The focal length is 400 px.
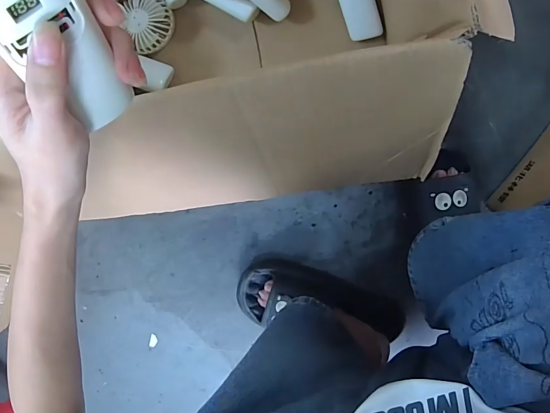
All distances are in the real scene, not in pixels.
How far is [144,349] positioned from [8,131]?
642 mm

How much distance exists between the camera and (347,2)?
0.454 metres

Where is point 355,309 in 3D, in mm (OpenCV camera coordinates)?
(129, 165, 622)

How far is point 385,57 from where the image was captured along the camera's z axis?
234 millimetres

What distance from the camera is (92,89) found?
178 mm

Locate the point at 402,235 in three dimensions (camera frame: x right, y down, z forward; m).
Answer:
(0.193, 0.045, 0.588)

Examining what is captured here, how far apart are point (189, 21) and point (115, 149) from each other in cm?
30.2

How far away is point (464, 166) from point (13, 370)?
0.587 meters

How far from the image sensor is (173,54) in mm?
527

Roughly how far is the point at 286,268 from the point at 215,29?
0.373 meters

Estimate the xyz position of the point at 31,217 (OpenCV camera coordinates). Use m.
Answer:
(-0.142, 0.009, 0.206)

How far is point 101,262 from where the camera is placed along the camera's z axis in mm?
669

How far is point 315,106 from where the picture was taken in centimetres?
27.7

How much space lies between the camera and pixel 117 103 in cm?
20.0

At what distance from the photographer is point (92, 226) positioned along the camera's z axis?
2.102 feet

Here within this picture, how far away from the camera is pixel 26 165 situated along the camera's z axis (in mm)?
177
